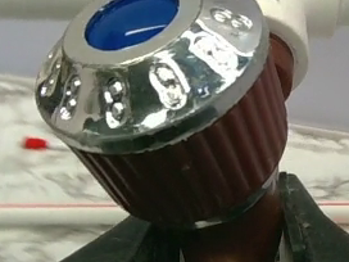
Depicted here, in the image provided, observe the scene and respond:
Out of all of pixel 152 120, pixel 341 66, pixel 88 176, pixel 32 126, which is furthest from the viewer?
pixel 32 126

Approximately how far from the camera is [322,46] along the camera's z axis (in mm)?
611

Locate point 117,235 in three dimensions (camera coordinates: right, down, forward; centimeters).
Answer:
(-1.1, 2.0, 10.0)

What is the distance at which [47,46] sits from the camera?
2.596ft

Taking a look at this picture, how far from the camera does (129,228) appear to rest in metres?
0.10

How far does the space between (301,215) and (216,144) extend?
34mm

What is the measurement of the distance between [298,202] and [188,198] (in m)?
0.04

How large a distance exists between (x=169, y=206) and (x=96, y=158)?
1.7 cm

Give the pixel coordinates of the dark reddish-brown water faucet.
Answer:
[177,146]

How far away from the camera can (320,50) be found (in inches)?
24.22

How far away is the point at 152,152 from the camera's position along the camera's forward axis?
3.12 inches

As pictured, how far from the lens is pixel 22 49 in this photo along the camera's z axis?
0.82 metres

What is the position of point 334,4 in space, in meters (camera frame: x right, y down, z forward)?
(0.051, -0.040, 0.154)

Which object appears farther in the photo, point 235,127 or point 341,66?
point 341,66

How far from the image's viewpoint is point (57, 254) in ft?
1.88

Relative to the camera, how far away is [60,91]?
0.09 metres

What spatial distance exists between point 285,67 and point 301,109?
564 mm

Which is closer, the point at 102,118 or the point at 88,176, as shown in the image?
the point at 102,118
